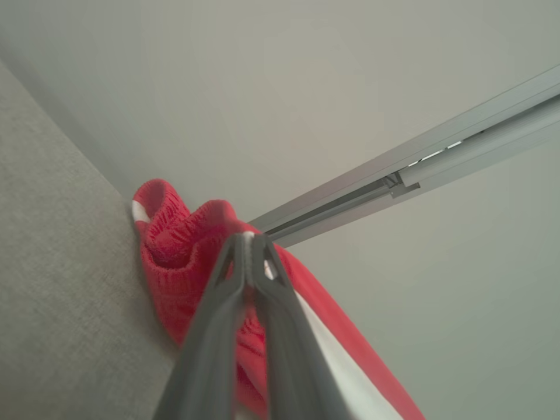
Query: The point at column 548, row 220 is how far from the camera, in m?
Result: Close to 0.354 metres.
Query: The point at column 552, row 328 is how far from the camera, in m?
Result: Close to 0.433 metres.
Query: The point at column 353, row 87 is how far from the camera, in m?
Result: Close to 0.309 metres.
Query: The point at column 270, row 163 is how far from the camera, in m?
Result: Close to 0.367 metres.
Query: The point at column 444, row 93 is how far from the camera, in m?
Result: Close to 0.300 metres.
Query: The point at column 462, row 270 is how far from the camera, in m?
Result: Close to 0.409 metres.
